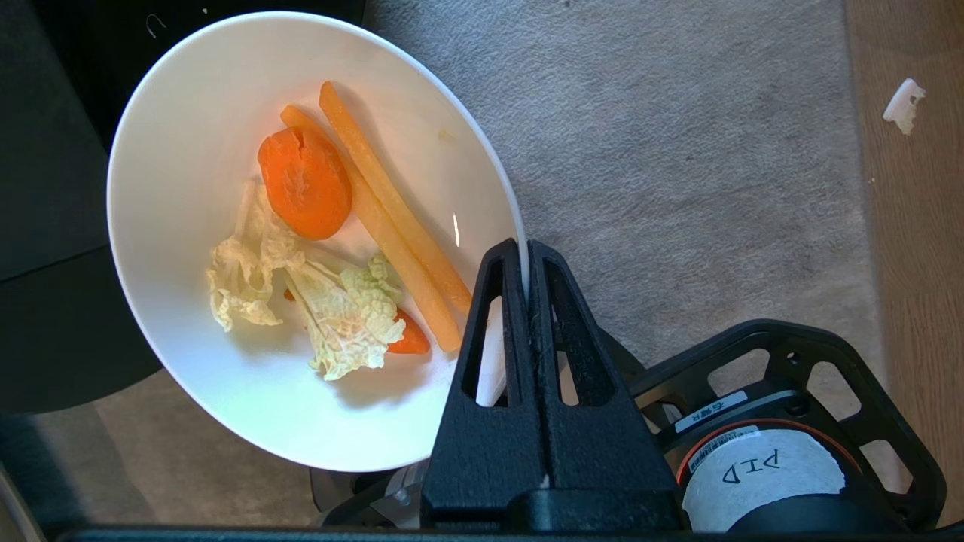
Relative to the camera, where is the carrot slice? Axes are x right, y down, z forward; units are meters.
(-0.056, -0.032, 0.148)
